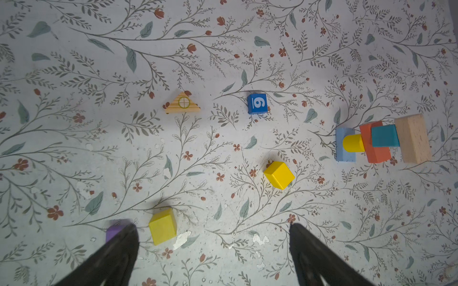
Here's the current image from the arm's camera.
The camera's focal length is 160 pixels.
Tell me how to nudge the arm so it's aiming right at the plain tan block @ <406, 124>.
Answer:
You'd go 255 millimetres to the right and 11 millimetres up.
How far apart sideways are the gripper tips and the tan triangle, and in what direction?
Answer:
It's 52 millimetres to the left.
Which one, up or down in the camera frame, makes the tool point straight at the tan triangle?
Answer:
Up, as the camera sees it.
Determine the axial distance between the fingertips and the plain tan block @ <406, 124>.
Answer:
Estimated 136 millimetres.
